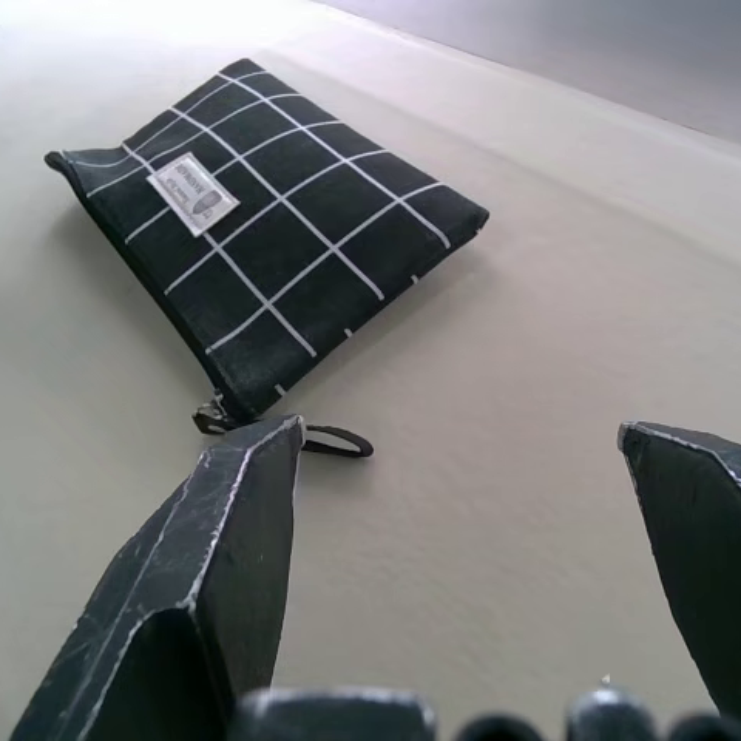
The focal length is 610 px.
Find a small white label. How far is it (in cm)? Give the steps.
Position in the image: (196, 196)
Edges: (173, 208), (211, 176)
Size in pixels = sqrt((211 - 173)^2 + (208 - 176)^2) = 50 px
Physical size ≈ 2.4 cm
Distance from the camera = focal length * physical size / size in pixels = 610 * 2.4 / 50 = 29.3 cm
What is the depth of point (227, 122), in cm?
31.7
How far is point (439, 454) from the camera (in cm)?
20.8
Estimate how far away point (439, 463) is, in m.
0.206
